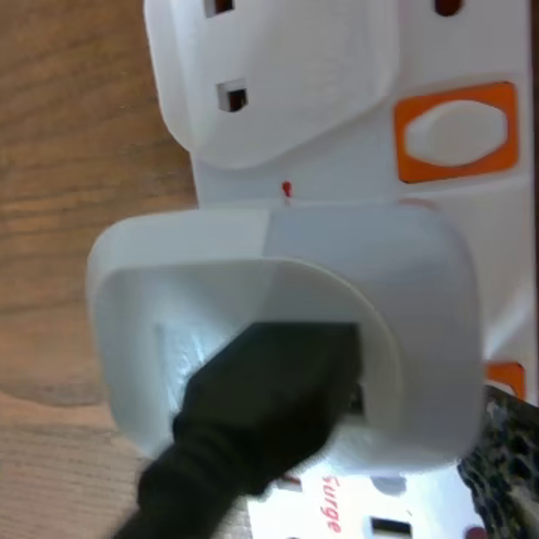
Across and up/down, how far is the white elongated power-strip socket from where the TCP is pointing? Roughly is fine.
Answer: Just 2 centimeters right and 6 centimeters up.
